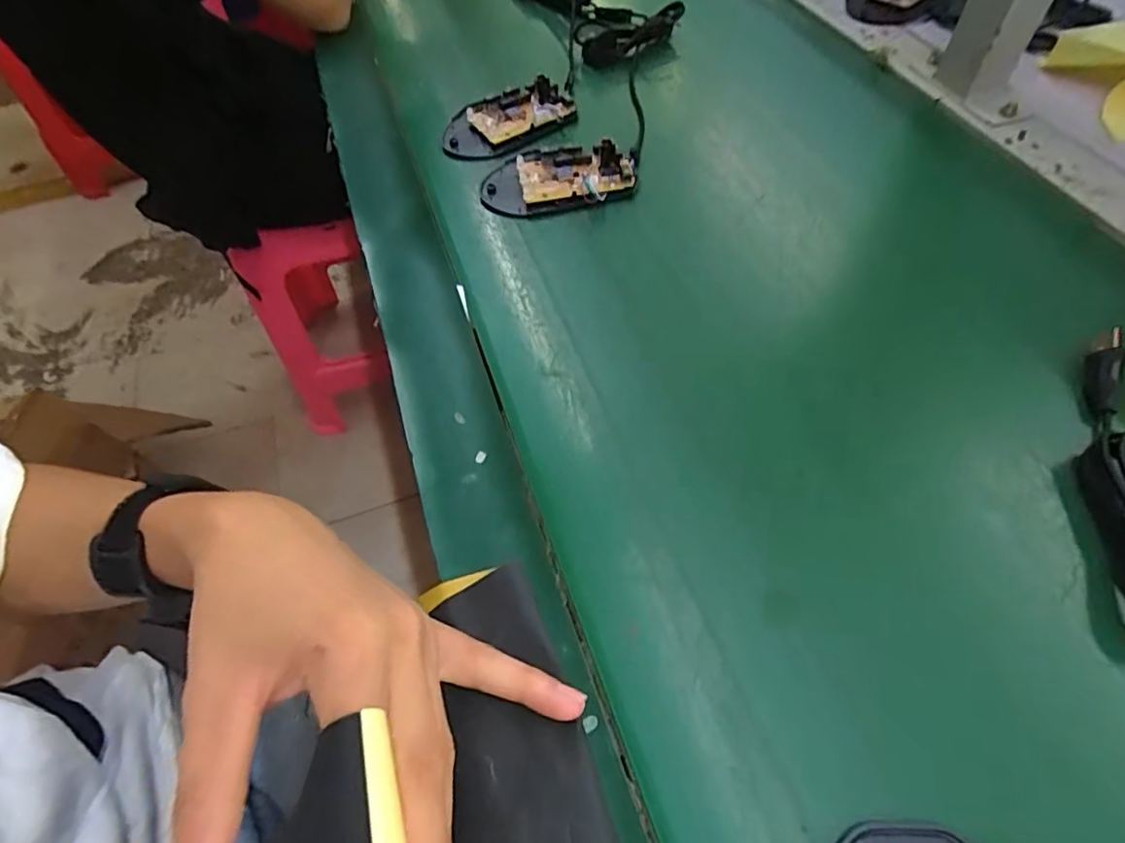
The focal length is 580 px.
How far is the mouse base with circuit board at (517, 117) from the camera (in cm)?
46.5
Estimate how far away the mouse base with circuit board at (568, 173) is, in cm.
41.7
